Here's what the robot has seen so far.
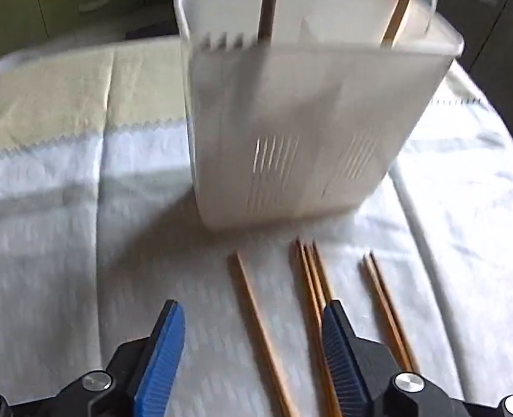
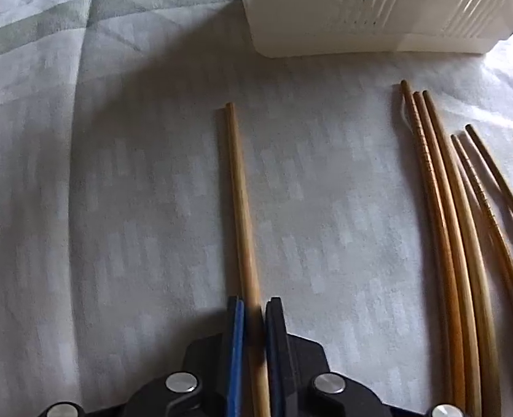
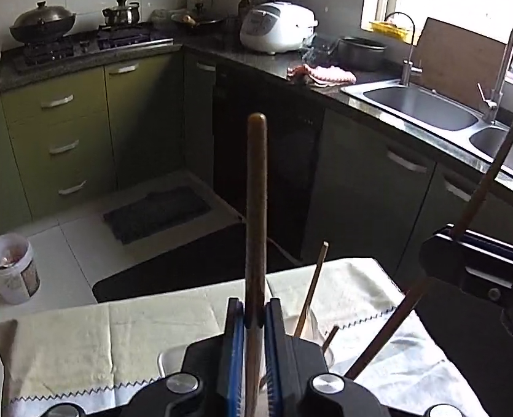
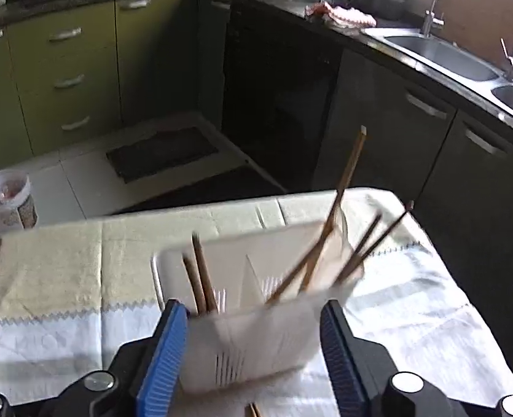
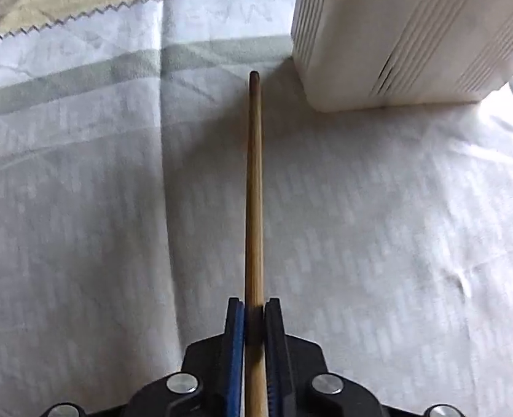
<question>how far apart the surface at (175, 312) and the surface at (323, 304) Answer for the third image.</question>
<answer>22.2 centimeters or so.</answer>
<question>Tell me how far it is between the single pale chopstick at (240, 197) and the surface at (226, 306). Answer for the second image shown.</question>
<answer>Approximately 4.0 centimeters.</answer>
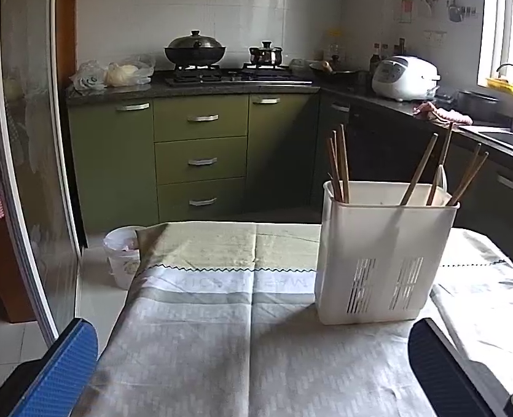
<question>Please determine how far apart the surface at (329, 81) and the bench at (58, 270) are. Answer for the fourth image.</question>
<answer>Best guess: 99.3 centimeters.</answer>
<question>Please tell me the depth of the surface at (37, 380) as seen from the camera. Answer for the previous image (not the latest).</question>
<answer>Somewhere near 14.9 centimeters.</answer>
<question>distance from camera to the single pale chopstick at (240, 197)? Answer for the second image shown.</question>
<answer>It's about 13.9 centimeters away.</answer>
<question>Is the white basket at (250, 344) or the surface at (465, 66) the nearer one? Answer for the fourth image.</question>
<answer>The white basket at (250, 344) is nearer.</answer>
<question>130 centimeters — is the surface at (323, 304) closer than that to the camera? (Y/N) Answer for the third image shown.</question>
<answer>Y.</answer>
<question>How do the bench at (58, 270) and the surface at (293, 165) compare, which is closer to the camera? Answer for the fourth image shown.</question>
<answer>Looks like the bench at (58, 270).</answer>
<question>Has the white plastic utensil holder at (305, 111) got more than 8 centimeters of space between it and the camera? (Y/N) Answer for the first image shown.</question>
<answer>Y.</answer>
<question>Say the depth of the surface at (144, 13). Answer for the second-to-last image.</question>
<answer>Roughly 22.5 centimeters from the viewpoint.</answer>
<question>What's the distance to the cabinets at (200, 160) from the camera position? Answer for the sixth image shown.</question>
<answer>Roughly 188.1 centimeters.</answer>
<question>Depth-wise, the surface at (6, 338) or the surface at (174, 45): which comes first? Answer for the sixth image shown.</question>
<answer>The surface at (6, 338), by the look of it.</answer>
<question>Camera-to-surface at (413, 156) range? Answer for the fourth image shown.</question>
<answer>I'd estimate 99.7 centimeters.</answer>
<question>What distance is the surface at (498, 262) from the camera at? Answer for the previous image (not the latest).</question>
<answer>Somewhere near 18.3 centimeters.</answer>
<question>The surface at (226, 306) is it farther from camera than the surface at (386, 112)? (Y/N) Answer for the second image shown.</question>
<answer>N.</answer>
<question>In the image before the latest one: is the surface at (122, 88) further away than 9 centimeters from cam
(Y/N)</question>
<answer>Y.</answer>
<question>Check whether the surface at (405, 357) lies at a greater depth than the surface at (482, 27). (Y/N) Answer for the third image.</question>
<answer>N.</answer>
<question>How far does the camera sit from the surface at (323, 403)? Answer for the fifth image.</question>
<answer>7.4 centimeters or so.</answer>
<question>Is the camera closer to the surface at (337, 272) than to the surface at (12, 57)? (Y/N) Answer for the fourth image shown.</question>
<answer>Y.</answer>
